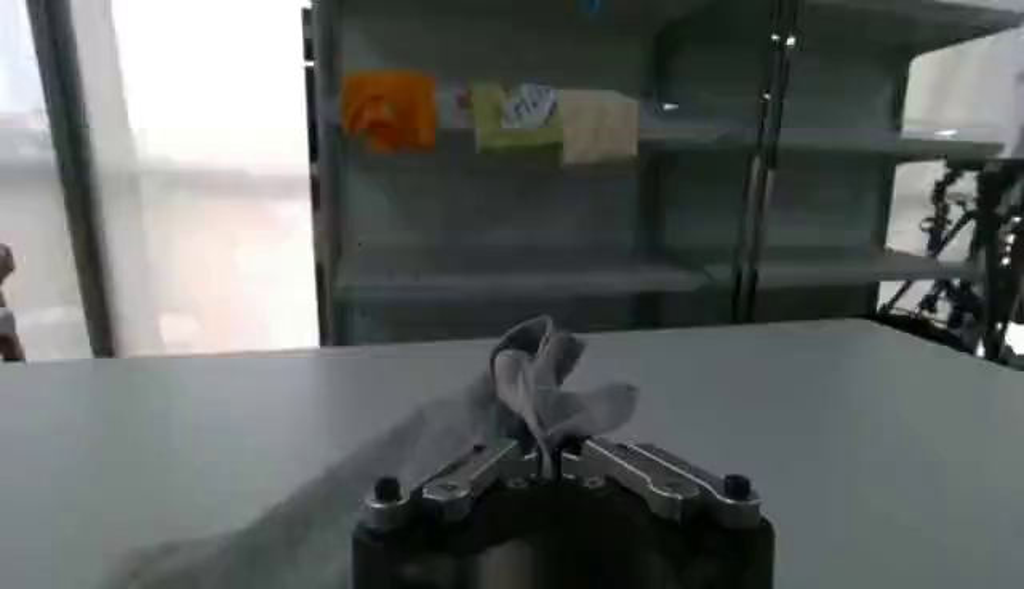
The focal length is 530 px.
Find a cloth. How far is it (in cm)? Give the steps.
Pixel: (389, 98)
Endpoints: (343, 112), (436, 112)
Size in pixels = 436 − 343 = 93 px
Real size ≈ 18.0 cm
Depth = focal length × real size ÷ size in pixels = 530 × 18.0 ÷ 93 = 102.6 cm
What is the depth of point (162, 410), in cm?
44.5
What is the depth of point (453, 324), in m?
1.555
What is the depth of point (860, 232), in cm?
190.1
